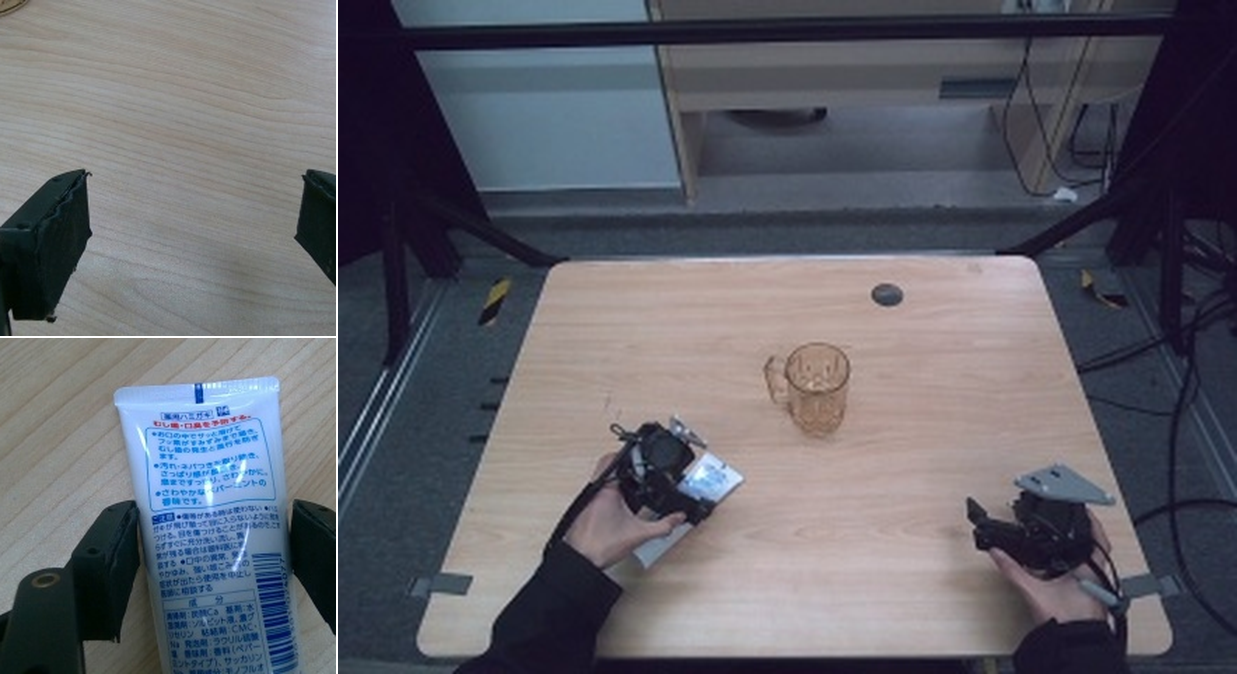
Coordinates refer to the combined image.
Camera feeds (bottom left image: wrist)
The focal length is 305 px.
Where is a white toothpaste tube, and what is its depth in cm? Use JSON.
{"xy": [207, 478], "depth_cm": 9.8}
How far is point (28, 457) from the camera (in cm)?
11.5
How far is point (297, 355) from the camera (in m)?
0.123
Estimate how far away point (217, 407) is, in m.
0.109
